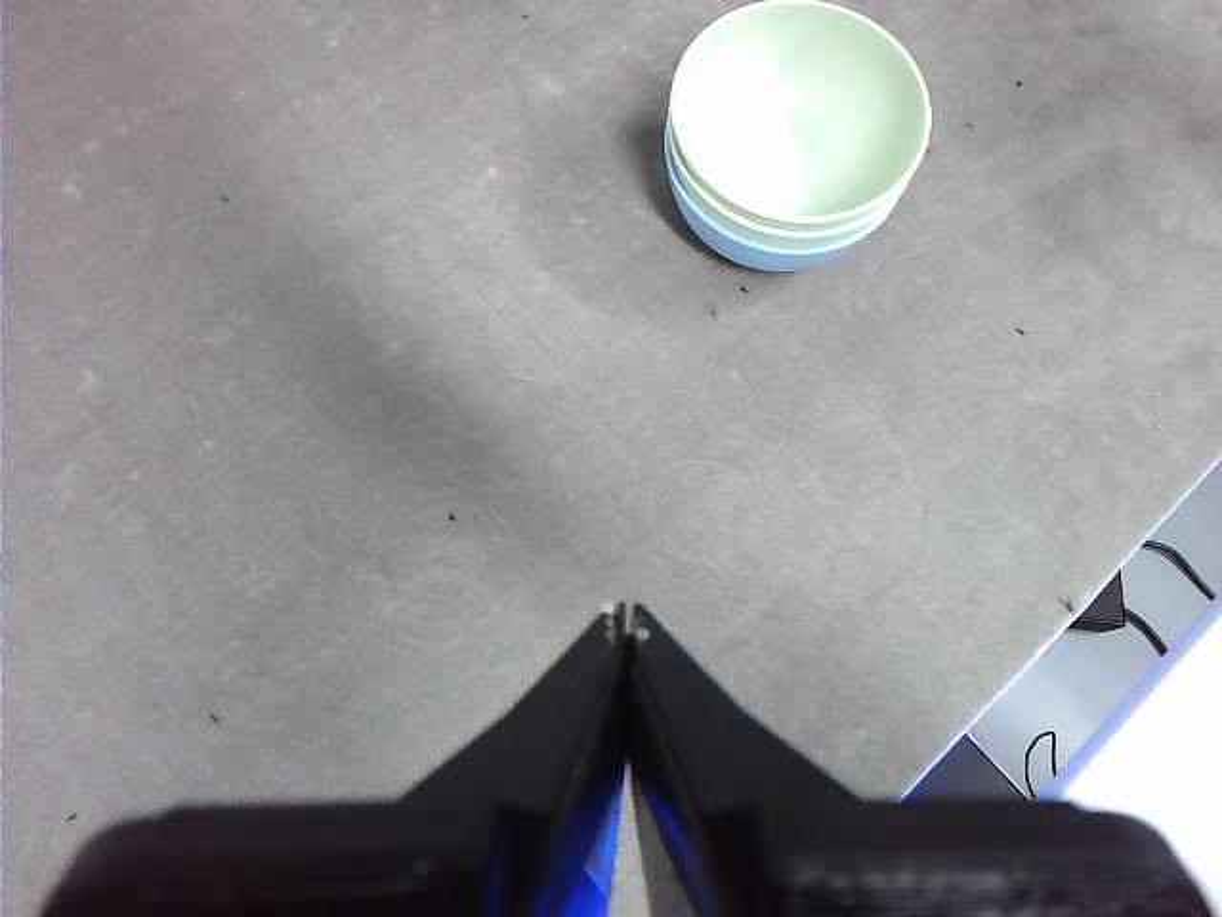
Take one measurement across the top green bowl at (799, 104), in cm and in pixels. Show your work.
Physical span ~ 14.0 cm
Edge pixels: (671, 112), (930, 112)
Span in the image = 930 - 671 = 259 px
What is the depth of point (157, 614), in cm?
44.0
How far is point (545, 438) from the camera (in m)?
0.482
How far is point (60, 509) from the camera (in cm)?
45.5
